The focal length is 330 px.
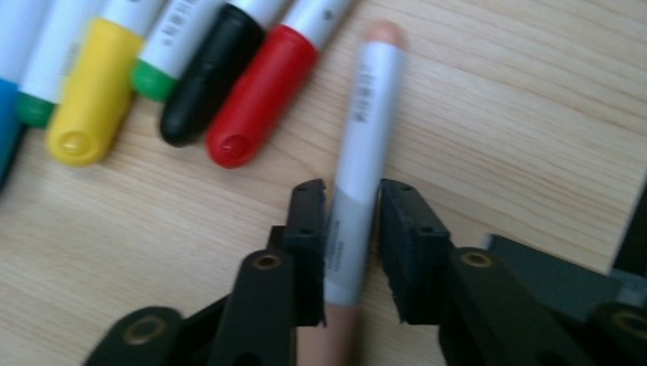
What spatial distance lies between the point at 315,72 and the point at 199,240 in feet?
0.235

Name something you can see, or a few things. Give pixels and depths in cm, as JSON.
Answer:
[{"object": "peach-capped marker", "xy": [363, 145], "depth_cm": 10.5}]

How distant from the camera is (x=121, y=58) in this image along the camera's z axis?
0.344 ft

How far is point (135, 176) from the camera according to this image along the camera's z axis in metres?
0.117

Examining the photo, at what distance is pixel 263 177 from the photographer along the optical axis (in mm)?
116

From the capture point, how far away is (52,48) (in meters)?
0.105

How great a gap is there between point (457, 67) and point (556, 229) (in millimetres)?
66

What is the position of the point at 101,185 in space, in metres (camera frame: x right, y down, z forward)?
(-0.079, 0.001, 0.117)

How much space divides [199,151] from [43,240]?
0.210 ft

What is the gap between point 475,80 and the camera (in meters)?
0.115

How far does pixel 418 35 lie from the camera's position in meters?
0.116

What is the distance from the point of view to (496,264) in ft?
0.215

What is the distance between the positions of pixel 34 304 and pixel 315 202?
0.113 m

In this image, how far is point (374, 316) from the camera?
0.115m

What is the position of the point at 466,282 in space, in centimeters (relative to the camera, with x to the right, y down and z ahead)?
(2.6, 1.8, 6.1)
